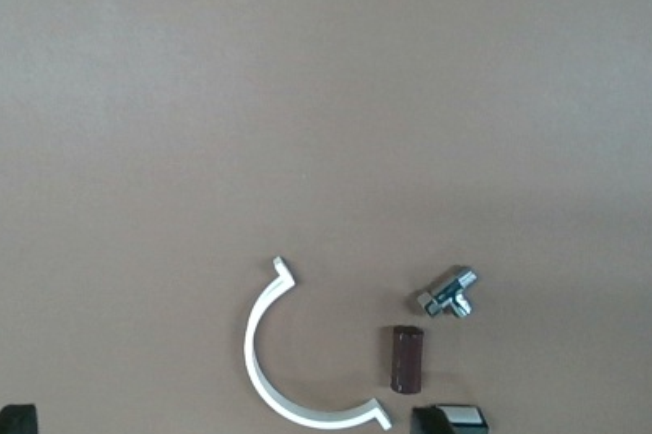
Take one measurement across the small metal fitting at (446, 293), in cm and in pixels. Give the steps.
Real size ≈ 3.9 cm
Opposite edges: (446, 310), (448, 271)
Apparent size = √((448 − 446)² + (310 − 271)²) = 39 px
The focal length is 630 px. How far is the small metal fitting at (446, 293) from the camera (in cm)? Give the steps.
Depth = focal length × real size ÷ apparent size = 630 × 3.9 ÷ 39 = 63.0 cm
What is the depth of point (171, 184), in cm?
62.2
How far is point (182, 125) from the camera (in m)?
0.614
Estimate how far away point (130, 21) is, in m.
0.603
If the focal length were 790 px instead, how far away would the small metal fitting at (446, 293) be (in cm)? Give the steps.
Depth = focal length × real size ÷ apparent size = 790 × 3.9 ÷ 39 = 79.0 cm
